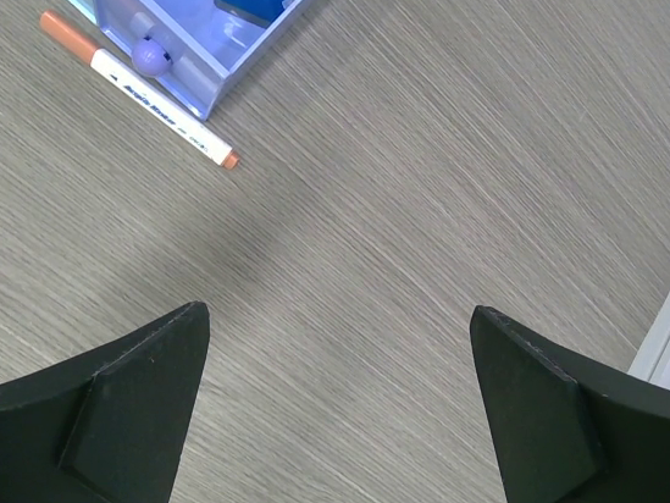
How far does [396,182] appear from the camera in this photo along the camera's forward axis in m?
0.332

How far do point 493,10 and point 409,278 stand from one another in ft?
0.726

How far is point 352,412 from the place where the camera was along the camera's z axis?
1.028 ft

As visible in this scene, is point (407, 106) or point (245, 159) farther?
point (407, 106)

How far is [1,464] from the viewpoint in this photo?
62 millimetres

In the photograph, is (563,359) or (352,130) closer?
(563,359)

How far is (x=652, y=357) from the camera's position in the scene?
1.399 feet

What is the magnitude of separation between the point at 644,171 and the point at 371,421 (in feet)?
1.090

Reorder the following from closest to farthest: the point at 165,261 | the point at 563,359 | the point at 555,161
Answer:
the point at 563,359
the point at 165,261
the point at 555,161

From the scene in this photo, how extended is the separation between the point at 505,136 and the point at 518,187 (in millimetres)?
41

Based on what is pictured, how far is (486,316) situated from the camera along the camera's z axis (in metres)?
0.133

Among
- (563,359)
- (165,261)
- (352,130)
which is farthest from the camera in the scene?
(352,130)

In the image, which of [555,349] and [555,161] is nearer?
[555,349]

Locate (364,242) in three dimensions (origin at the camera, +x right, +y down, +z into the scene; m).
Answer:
(0.020, -0.006, 0.321)

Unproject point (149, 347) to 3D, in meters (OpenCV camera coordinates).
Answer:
(-0.041, 0.021, 0.106)

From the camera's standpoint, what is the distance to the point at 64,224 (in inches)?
10.22

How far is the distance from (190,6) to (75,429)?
27.4 cm

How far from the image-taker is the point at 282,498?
295 millimetres

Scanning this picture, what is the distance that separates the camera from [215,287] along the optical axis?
0.286m

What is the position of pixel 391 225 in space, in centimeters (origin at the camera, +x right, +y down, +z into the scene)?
(3.9, -1.8, 32.9)

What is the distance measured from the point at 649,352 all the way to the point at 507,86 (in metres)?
0.272

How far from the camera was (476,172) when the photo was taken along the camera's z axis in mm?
356

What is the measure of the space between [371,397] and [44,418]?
0.878ft
